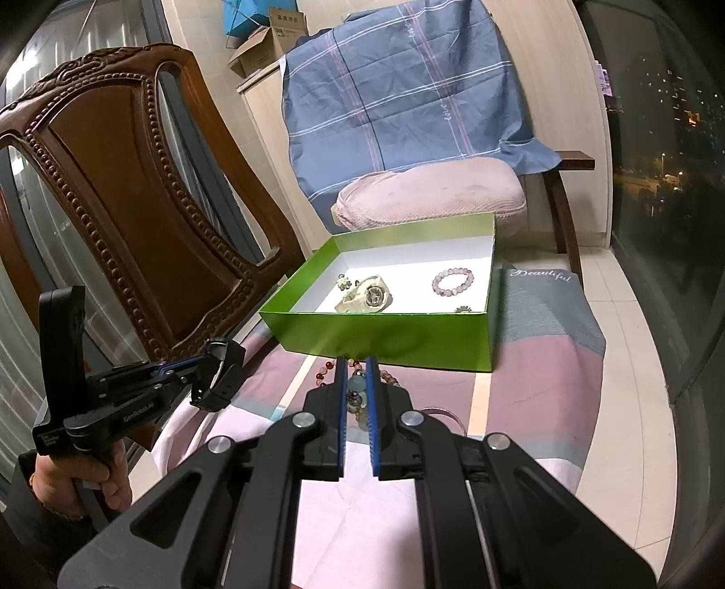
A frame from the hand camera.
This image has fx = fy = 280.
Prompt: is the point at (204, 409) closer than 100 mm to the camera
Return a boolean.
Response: False

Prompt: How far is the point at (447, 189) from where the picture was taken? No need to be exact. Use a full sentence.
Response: The image puts the point at (447, 189) at a depth of 461 mm.

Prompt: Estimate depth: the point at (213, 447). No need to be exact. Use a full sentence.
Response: The distance between the camera and the point at (213, 447) comes out to 58 mm.

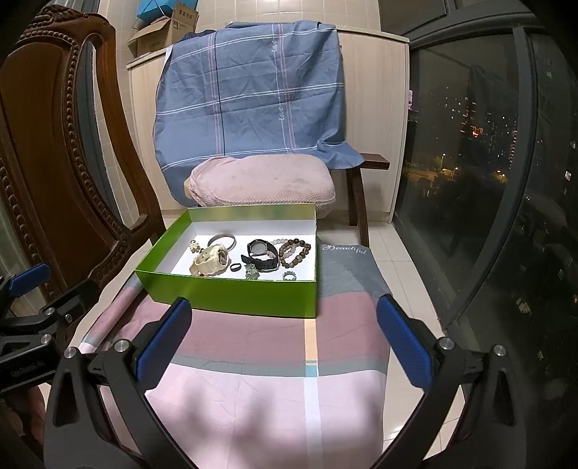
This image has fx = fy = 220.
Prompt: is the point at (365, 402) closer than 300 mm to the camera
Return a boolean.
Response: True

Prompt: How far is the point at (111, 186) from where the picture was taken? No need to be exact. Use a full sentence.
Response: The image puts the point at (111, 186) at a depth of 1015 mm.

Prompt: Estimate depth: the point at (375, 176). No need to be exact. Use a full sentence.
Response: The distance between the camera and the point at (375, 176) comes out to 1120 mm.

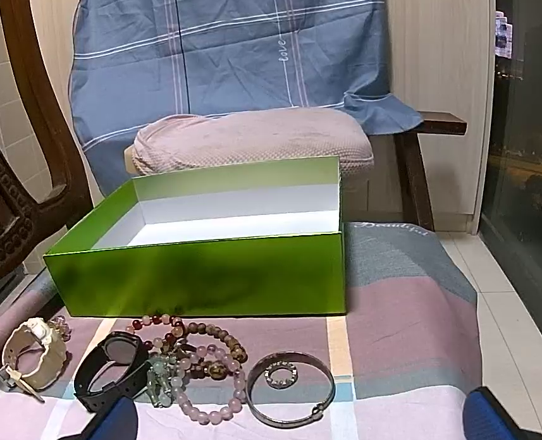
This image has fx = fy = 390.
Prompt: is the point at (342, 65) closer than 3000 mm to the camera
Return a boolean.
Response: True

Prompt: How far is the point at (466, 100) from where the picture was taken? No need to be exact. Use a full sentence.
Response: The image puts the point at (466, 100) at a depth of 1078 mm.

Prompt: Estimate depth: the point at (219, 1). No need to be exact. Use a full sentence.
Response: The distance between the camera and the point at (219, 1) comes out to 1012 mm.

